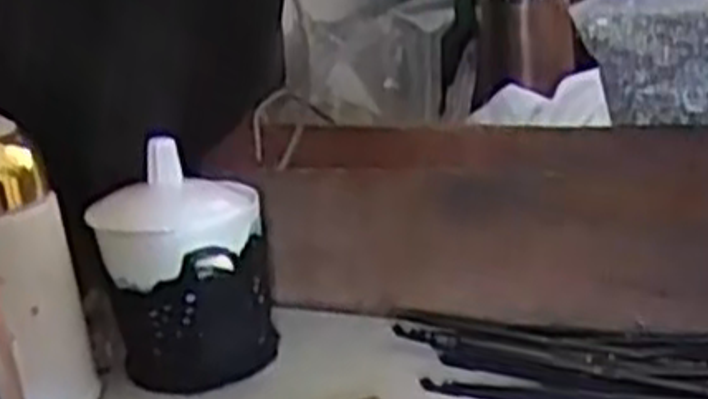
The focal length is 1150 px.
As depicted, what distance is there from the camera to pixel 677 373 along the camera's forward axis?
1.779 feet

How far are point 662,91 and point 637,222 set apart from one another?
2.72 inches

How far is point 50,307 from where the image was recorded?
59.8 cm

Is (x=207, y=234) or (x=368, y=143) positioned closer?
(x=207, y=234)

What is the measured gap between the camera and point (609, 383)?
54.9 cm

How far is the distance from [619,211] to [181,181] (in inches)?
9.19

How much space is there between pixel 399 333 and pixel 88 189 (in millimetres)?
195

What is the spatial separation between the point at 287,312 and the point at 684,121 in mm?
268

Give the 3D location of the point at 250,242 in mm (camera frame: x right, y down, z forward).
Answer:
(-55, 23, 619)

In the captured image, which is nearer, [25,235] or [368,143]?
[25,235]

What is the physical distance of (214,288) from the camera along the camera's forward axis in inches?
23.31

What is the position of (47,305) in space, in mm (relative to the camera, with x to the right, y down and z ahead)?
(-158, 55, 597)

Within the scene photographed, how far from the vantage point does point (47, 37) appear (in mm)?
626

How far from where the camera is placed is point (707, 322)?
599 millimetres

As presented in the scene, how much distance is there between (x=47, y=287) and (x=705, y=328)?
0.344m

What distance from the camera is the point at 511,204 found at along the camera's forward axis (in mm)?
641

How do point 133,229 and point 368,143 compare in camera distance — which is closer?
point 133,229

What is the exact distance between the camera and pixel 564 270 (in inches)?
24.87

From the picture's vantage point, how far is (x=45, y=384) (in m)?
0.592

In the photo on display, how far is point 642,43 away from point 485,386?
0.192m

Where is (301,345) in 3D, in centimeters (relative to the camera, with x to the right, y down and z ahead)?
(-3.0, 8.5, 67.0)
